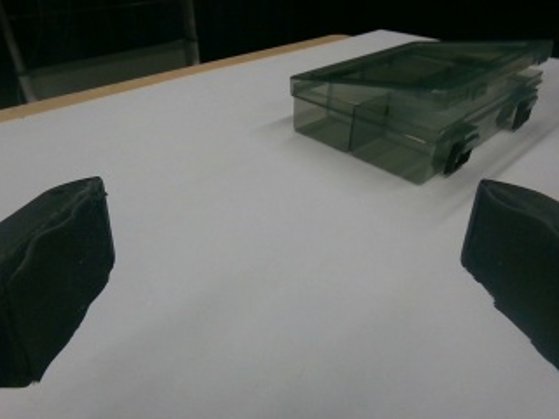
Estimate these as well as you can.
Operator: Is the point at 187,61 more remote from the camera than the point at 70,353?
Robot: Yes
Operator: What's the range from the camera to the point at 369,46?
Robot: Approx. 616 mm
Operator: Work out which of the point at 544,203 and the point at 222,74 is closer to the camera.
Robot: The point at 544,203
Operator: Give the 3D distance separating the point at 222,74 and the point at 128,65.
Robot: Approx. 1409 mm
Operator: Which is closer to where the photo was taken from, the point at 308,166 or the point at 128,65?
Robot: The point at 308,166
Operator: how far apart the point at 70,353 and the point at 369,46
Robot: Approx. 611 mm
